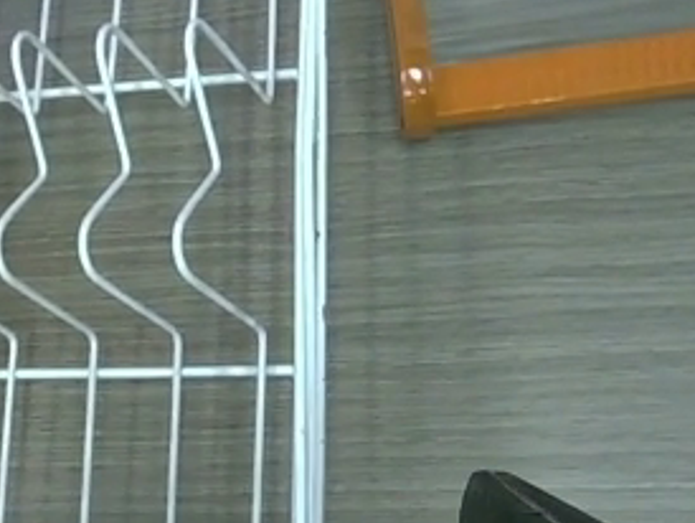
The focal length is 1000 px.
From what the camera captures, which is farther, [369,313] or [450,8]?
[450,8]

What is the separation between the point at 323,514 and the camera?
33.6cm

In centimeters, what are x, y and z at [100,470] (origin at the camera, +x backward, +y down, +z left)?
(-34.5, 7.5, 8.9)

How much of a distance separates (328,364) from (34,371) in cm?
10.9

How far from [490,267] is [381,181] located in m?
0.051

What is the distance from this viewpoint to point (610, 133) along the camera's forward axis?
1.230ft

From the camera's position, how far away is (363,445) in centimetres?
34.4

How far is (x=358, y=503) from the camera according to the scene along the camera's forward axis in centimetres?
33.8

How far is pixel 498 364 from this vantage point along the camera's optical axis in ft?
1.150

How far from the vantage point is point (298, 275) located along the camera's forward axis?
34.3 centimetres

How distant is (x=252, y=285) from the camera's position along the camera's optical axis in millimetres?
365

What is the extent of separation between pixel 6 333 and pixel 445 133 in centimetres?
17.9

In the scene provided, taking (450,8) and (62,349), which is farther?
(450,8)

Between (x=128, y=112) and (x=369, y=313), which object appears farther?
(x=128, y=112)

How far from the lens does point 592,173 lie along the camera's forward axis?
371 mm

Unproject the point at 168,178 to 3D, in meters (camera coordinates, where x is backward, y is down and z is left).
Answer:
(-0.380, -0.031, 0.069)

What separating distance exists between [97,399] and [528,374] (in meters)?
0.152

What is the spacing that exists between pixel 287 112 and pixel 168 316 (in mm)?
89

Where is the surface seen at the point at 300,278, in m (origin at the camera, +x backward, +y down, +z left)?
(-0.341, 0.006, 0.017)

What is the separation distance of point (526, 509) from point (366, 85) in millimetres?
278

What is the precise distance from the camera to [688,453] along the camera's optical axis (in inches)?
13.29
